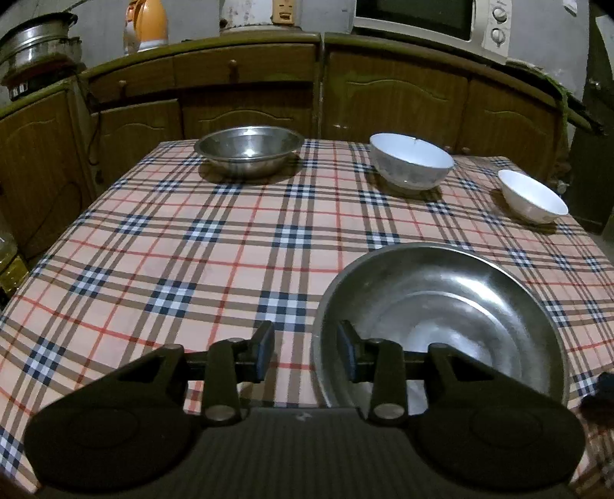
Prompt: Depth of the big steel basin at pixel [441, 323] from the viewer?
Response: 20.8 centimetres

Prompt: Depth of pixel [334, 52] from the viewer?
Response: 53.7 centimetres

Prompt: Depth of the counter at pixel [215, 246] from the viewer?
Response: 28.3 centimetres

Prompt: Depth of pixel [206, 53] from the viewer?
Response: 53.2 centimetres

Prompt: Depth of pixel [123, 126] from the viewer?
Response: 66.8 centimetres

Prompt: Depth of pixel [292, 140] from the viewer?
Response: 42.3 centimetres

